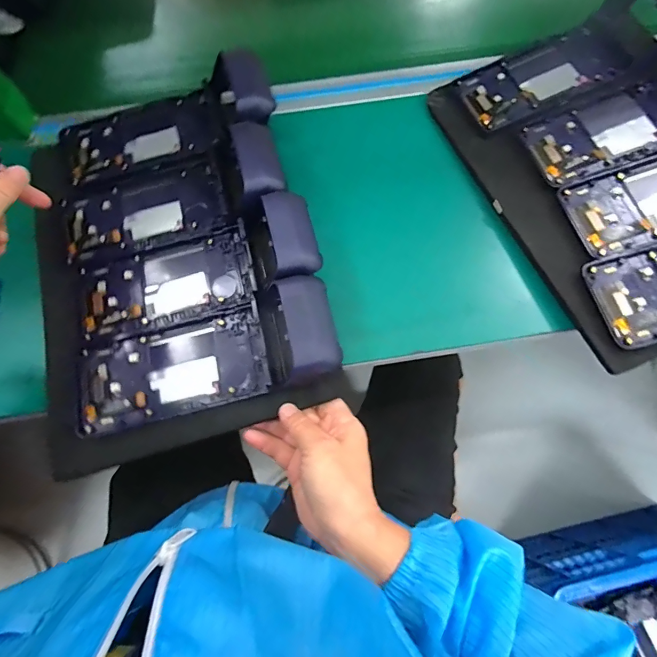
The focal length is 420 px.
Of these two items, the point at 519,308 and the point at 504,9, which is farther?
the point at 504,9

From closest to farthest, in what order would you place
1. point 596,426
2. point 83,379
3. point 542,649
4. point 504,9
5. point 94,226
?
point 542,649
point 83,379
point 94,226
point 504,9
point 596,426

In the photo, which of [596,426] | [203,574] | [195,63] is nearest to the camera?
[203,574]

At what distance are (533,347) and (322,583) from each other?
3.276 feet

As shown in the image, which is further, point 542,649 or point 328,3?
point 328,3

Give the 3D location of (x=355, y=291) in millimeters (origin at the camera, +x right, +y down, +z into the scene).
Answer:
(27, -36, 404)

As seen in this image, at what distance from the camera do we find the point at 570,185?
15.39 inches

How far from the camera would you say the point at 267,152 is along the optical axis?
0.40 metres

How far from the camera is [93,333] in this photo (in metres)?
0.38

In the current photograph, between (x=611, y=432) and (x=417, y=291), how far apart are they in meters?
1.05

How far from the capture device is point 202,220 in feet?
1.35

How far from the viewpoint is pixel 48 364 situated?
0.39 m

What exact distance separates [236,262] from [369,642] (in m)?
0.31

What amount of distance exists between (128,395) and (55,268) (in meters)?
0.16

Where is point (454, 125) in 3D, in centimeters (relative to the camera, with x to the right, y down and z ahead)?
(13.3, -21.4, 44.1)

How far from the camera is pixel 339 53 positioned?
67.1 cm

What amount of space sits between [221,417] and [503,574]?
0.762 feet

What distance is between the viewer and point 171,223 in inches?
16.29

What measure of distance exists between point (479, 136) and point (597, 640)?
426mm

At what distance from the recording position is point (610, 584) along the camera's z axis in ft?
2.03

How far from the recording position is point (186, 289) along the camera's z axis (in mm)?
386

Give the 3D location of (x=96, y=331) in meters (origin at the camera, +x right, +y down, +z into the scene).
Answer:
(-0.205, 0.003, 0.381)

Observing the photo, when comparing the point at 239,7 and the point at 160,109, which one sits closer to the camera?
the point at 160,109
